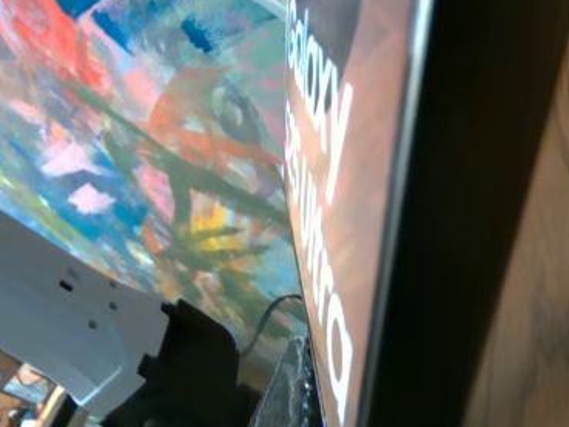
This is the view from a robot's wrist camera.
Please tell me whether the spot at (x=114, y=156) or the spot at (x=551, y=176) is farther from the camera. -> the spot at (x=114, y=156)
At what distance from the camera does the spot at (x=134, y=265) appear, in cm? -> about 148.2 cm
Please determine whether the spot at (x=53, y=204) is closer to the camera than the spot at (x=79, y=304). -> no
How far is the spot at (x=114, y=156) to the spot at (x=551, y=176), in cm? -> about 97.7 cm
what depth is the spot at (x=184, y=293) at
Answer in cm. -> about 152.8 cm
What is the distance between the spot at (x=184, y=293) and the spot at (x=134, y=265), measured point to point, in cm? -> about 16.6 cm
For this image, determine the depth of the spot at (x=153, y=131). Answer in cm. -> about 103.4 cm
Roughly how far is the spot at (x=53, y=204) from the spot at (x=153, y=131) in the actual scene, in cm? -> about 48.8 cm
